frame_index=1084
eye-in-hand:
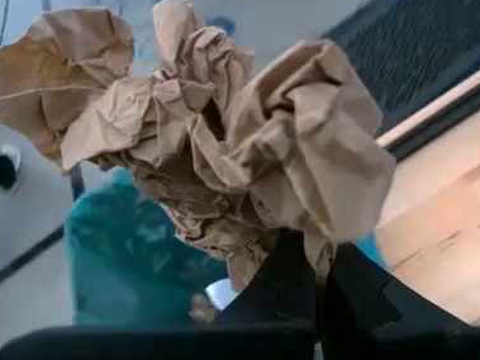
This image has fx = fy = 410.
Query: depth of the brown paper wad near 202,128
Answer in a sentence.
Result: Along the camera's viewing axis, the brown paper wad near 202,128 is 0.094 m out.
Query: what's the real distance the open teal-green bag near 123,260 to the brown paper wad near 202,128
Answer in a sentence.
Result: Going straight from the open teal-green bag near 123,260 to the brown paper wad near 202,128 covers 0.280 m.
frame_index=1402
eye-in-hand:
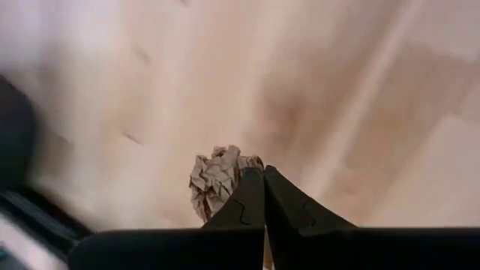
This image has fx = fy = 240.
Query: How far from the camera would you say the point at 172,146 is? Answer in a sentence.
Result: The camera's distance to the point at 172,146 comes out to 0.262 m.
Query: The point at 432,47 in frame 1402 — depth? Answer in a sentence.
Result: The camera's distance to the point at 432,47 in frame 1402 comes out to 0.161 m.
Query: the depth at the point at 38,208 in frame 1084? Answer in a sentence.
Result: The point at 38,208 in frame 1084 sits 2.000 m from the camera.
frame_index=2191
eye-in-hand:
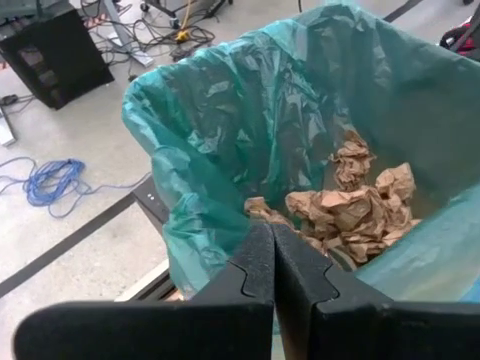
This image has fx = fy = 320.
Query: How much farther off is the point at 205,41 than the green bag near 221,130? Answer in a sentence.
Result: The difference in camera distance, the point at 205,41 minus the green bag near 221,130, is 2.058 m.
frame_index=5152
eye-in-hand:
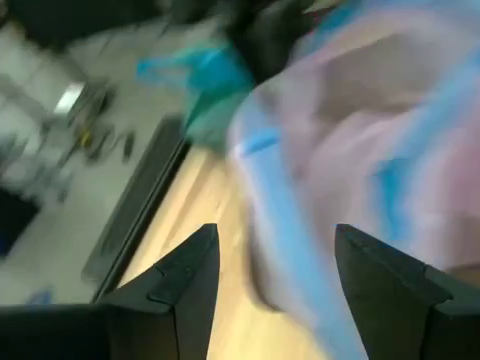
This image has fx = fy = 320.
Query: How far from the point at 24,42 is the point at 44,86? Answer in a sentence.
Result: The segment joining the point at 44,86 and the point at 24,42 has a length of 0.377 m.
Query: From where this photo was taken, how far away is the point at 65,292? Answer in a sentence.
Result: Seen from the camera, the point at 65,292 lies at a depth of 1.764 m.
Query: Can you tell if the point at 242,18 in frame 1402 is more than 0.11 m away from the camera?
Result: yep
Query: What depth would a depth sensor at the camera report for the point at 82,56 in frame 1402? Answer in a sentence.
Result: Measured from the camera, the point at 82,56 in frame 1402 is 0.285 m away.
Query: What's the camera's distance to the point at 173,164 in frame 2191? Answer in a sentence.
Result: The point at 173,164 in frame 2191 is at a depth of 0.176 m.
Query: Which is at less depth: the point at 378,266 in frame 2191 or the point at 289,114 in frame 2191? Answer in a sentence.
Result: Depth-wise, of the point at 378,266 in frame 2191 and the point at 289,114 in frame 2191, the nearer is the point at 378,266 in frame 2191.
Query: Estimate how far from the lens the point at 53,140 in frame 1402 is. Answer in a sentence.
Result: The camera sees the point at 53,140 in frame 1402 at a depth of 0.340 m.
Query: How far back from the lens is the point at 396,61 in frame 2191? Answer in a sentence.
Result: The camera is separated from the point at 396,61 in frame 2191 by 0.234 m.
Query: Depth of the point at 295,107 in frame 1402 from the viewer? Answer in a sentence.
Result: The distance from the camera to the point at 295,107 in frame 1402 is 0.205 m.
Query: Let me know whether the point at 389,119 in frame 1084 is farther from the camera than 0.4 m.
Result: yep
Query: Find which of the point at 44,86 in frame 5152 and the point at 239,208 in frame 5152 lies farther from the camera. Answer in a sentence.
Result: Comparing the point at 239,208 in frame 5152 and the point at 44,86 in frame 5152, the more distant object is the point at 44,86 in frame 5152.
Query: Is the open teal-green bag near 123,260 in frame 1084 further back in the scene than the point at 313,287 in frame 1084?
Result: yep
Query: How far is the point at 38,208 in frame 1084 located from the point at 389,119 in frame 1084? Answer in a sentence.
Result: The real-world distance between the point at 38,208 in frame 1084 and the point at 389,119 in frame 1084 is approximately 1.784 m.
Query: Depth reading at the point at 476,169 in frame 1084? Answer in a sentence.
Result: The range from the camera to the point at 476,169 in frame 1084 is 0.416 m.
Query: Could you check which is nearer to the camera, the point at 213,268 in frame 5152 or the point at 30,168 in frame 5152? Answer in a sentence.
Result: Comparing the point at 213,268 in frame 5152 and the point at 30,168 in frame 5152, the smaller distance from the camera belongs to the point at 213,268 in frame 5152.
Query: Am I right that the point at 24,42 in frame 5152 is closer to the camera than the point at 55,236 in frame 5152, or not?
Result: nope
